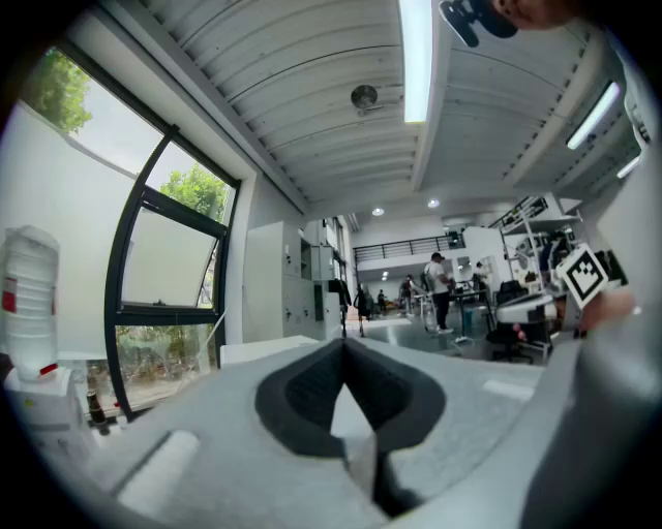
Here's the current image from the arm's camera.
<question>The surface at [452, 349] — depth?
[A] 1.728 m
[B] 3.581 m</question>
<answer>[A] 1.728 m</answer>
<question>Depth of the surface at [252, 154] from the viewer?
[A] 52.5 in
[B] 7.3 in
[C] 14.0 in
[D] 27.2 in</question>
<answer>[A] 52.5 in</answer>
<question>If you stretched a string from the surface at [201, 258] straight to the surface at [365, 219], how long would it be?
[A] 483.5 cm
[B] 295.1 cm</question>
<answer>[A] 483.5 cm</answer>
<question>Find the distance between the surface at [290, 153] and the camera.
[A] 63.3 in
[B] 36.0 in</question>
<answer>[A] 63.3 in</answer>
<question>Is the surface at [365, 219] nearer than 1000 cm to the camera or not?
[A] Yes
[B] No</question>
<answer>[A] Yes</answer>
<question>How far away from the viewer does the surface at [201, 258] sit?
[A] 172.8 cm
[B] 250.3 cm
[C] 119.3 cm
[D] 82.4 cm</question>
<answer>[C] 119.3 cm</answer>
